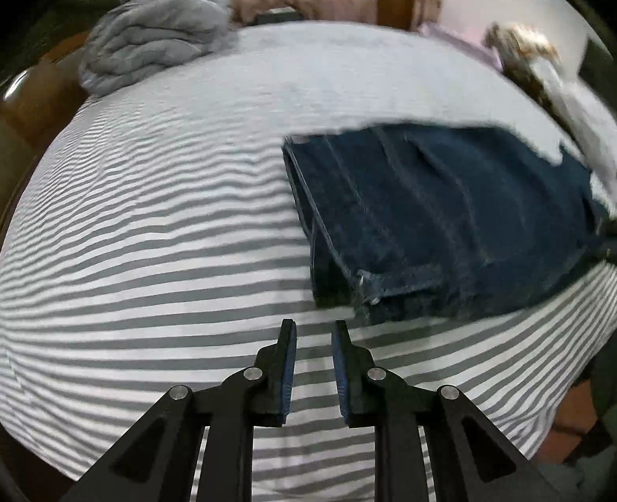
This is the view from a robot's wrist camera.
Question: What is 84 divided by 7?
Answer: 84 divided by 7 is 12.

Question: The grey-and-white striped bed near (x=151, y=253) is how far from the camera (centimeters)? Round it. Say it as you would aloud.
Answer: Nineteen centimetres.

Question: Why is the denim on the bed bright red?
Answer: It isn't red; it's dark blue.

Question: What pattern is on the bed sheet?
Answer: The sheet has grey and white stripes.

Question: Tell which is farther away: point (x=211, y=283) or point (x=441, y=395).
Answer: Point (x=211, y=283).

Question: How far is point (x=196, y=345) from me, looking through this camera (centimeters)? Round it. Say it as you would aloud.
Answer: Sixteen centimetres.

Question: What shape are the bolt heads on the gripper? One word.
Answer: Round

